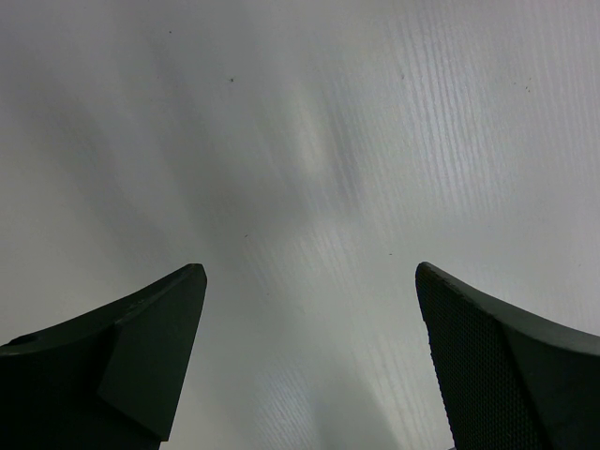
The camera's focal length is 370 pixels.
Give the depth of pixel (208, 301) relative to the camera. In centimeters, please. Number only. 21.3
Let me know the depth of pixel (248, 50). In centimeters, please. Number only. 17.3
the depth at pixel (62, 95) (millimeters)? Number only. 169
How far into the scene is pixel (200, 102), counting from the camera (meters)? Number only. 0.178
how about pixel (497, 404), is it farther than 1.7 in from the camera Yes.
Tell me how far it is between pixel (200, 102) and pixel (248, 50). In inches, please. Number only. 1.3
